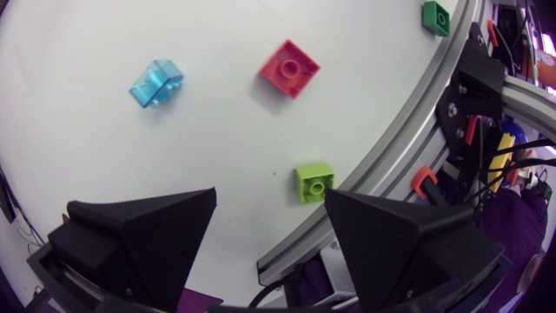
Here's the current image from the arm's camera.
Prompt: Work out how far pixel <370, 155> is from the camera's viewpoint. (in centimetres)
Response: 18.3 centimetres

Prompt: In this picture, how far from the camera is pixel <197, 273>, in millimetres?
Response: 237 millimetres

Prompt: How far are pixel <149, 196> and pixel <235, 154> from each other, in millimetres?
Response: 111 millimetres

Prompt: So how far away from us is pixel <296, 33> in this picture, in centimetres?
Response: 13.9 centimetres

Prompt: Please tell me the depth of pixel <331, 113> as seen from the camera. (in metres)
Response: 0.167 metres

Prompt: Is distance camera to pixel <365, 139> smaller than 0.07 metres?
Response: No

